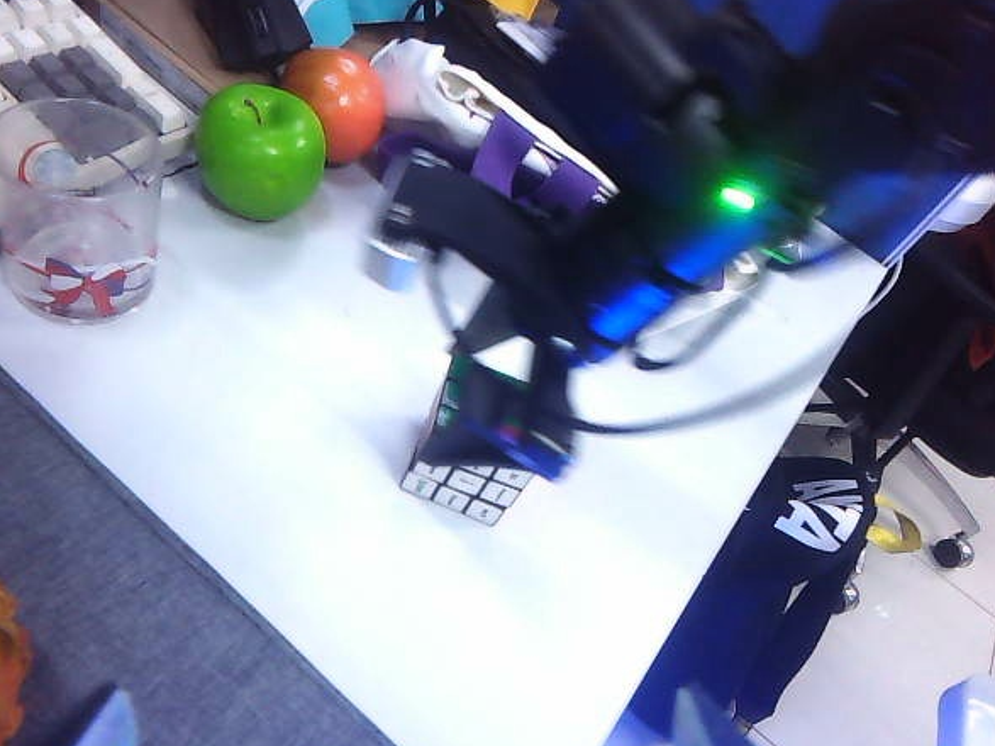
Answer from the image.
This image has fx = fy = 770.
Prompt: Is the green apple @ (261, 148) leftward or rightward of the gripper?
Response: left

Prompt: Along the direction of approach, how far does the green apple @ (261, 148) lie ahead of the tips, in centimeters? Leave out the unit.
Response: 40.9

